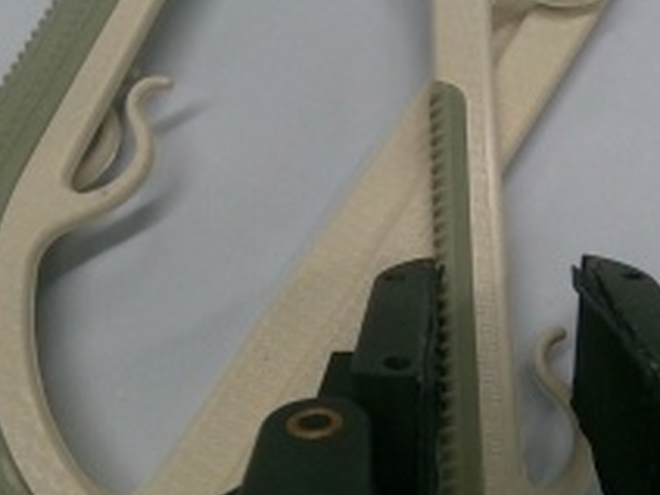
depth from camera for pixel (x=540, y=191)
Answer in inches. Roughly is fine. Looks like 5 inches.
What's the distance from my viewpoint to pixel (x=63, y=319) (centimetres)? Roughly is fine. Pixel (x=63, y=319) sits about 12 centimetres away.
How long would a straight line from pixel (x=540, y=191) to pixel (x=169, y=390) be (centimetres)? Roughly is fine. roughly 7 centimetres
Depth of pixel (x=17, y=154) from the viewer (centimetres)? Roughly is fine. Around 13 centimetres.
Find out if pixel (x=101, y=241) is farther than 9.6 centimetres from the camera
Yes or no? yes
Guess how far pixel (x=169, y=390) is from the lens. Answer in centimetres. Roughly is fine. It's 11 centimetres away.
